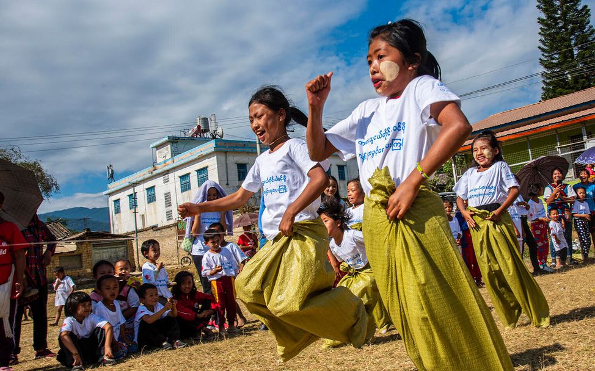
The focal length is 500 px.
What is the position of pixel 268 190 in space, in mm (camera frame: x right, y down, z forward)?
(-202, 36, 3461)

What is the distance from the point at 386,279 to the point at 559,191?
9718 millimetres

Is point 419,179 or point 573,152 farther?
point 573,152

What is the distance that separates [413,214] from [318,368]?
1.95 m

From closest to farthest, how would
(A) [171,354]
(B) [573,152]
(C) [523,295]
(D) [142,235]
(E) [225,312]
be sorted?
(C) [523,295] < (A) [171,354] < (E) [225,312] < (B) [573,152] < (D) [142,235]

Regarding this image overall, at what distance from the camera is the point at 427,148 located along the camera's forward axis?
91.7 inches

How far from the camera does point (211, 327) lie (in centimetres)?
666

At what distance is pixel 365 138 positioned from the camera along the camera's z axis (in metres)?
2.50

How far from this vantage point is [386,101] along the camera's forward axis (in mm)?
2496

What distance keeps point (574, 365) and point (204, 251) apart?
4.94m

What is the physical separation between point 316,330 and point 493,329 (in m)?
1.23

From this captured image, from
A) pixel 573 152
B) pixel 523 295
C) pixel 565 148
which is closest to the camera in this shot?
pixel 523 295

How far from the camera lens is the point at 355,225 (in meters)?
4.85

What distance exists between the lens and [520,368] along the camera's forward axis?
3.09 meters

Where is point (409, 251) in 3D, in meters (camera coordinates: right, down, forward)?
(0.49, 0.29, 2.17)

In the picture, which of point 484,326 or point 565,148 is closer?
point 484,326

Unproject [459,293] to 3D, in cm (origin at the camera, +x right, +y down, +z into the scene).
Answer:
(68, 45, 209)

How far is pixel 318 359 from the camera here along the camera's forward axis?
13.1 ft

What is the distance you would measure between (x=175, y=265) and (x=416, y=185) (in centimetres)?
2746

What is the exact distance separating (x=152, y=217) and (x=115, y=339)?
1574 inches

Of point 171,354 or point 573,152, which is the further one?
point 573,152

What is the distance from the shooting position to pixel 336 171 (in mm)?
40719

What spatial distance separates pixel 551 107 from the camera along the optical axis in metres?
23.7
